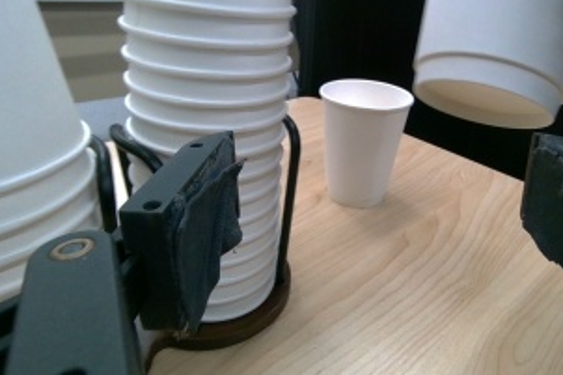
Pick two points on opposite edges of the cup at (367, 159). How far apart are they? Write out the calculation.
Actual size ~ 12.8 cm
Opposite edges: (367, 81), (367, 206)
Apparent size = 206 - 81 = 125 px
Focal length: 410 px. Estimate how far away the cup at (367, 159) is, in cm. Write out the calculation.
Distance from the camera = focal length * actual size / apparent size = 410 * 12.8 / 125 = 42.0 cm
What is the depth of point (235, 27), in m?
0.183
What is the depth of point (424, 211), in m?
0.407
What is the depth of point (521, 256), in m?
0.355
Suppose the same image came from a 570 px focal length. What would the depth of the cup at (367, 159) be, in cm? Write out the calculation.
Distance from the camera = focal length * actual size / apparent size = 570 * 12.8 / 125 = 58.4 cm
